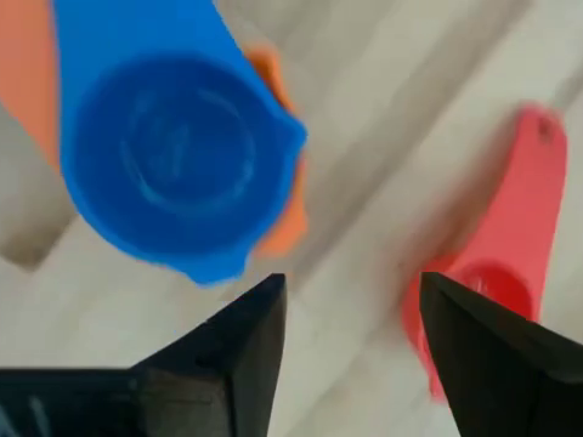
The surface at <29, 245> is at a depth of 16 cm.
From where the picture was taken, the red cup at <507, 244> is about 16 cm away.
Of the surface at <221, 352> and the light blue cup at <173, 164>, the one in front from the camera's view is the surface at <221, 352>.
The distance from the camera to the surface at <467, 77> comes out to 17 cm.
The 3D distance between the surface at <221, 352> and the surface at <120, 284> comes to 12 cm.
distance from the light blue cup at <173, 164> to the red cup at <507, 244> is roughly 14 cm
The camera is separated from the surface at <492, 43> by 17 cm.
